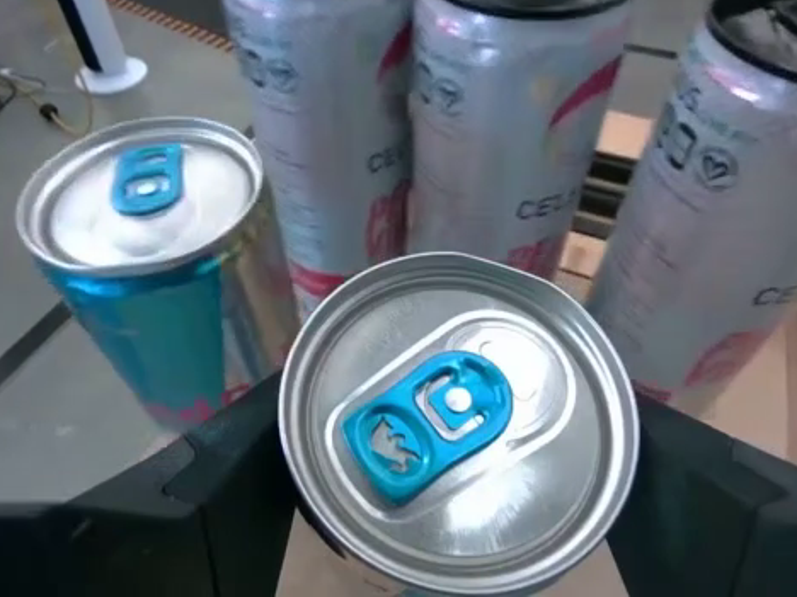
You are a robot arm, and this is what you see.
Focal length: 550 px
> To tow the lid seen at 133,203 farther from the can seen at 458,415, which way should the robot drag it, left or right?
left
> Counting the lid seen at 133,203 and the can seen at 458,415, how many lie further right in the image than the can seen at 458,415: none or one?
none
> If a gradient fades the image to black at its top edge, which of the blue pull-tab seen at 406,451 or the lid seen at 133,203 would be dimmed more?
the lid
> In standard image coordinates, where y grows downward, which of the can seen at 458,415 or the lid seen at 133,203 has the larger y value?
the can
